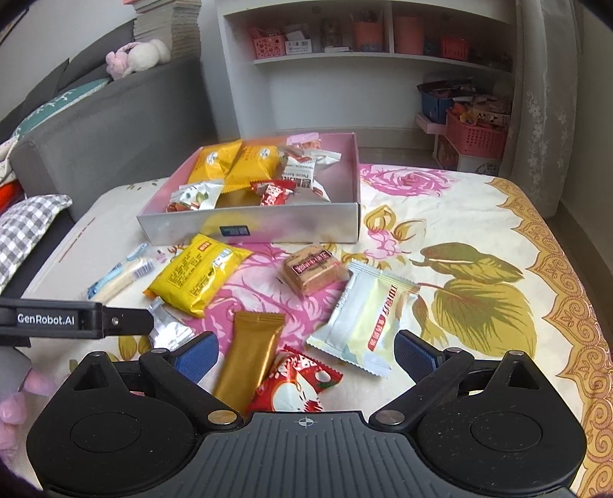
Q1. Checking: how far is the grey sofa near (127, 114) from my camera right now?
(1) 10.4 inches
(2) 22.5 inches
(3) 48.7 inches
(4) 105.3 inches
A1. (2) 22.5 inches

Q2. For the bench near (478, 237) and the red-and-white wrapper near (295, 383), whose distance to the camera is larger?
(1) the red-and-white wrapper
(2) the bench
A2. (2) the bench

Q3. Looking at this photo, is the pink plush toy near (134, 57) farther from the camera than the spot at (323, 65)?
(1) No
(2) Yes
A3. (1) No

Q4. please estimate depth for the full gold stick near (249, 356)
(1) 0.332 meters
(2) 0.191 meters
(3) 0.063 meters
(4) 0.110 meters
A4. (2) 0.191 meters

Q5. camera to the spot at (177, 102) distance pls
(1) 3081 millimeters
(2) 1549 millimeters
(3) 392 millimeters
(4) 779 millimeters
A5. (4) 779 millimeters

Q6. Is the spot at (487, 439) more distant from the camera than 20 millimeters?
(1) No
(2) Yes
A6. (2) Yes

